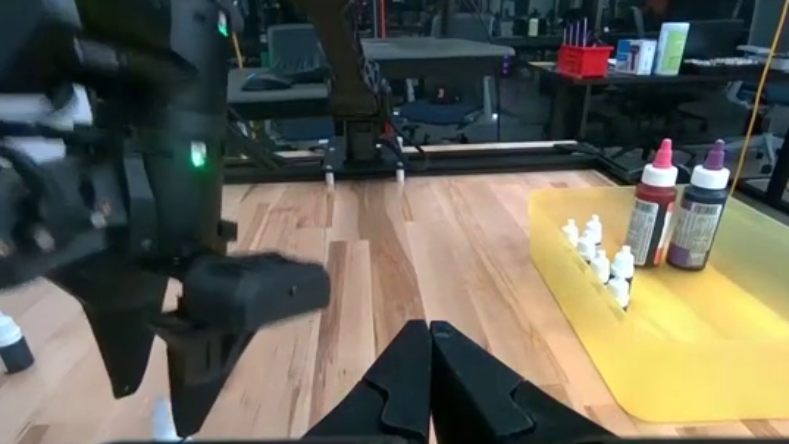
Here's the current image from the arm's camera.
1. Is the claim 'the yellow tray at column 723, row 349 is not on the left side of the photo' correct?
yes
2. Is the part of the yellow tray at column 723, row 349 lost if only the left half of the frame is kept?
yes
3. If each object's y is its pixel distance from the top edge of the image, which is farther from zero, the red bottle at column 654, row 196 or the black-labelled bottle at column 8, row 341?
the black-labelled bottle
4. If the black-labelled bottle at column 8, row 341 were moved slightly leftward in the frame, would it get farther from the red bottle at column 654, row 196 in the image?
yes
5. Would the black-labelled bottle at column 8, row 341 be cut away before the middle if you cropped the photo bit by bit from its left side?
yes
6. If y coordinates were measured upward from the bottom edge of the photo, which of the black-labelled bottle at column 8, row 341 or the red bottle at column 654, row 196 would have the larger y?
the red bottle
